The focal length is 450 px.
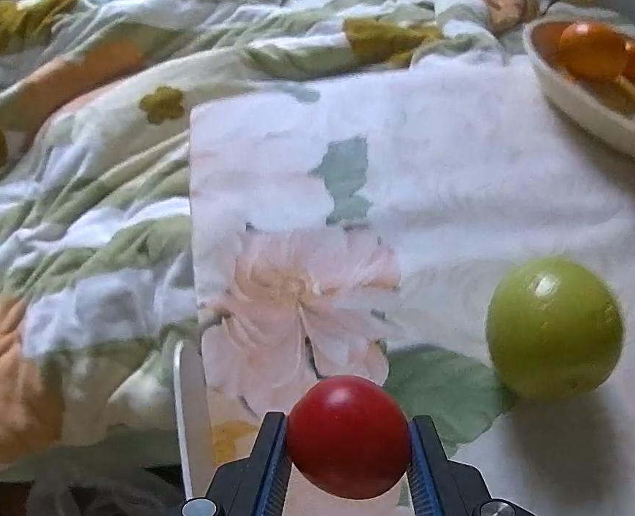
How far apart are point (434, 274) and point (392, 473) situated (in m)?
0.114

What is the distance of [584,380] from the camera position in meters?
0.131

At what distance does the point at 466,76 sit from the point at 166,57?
23.84 inches

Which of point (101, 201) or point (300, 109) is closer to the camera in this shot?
point (300, 109)

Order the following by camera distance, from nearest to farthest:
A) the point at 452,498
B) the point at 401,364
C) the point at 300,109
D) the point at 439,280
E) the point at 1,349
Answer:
the point at 452,498 → the point at 401,364 → the point at 439,280 → the point at 300,109 → the point at 1,349

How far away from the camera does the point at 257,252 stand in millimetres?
214

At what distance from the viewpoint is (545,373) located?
0.132m

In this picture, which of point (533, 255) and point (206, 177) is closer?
point (533, 255)

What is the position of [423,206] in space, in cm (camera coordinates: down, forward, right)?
(-2.7, 22.5, 5.4)

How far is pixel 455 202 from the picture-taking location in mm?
226

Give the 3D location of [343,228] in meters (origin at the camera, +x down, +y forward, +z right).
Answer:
(-0.015, 0.220, 0.013)

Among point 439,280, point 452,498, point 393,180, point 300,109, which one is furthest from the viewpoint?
point 300,109

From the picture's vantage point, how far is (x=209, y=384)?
0.170 m

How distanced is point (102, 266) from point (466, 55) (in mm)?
542

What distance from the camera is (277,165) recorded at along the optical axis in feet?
0.826

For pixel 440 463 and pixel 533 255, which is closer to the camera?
pixel 440 463

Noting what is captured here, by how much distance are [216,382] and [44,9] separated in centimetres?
91.6

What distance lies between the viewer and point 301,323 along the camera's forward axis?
0.620ft

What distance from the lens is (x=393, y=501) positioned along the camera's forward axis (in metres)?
0.142

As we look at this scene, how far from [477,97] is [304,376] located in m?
0.228

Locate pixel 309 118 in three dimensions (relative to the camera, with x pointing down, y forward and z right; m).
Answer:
(-0.089, 0.279, -0.006)

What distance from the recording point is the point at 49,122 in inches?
24.28

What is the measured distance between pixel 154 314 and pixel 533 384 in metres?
0.371
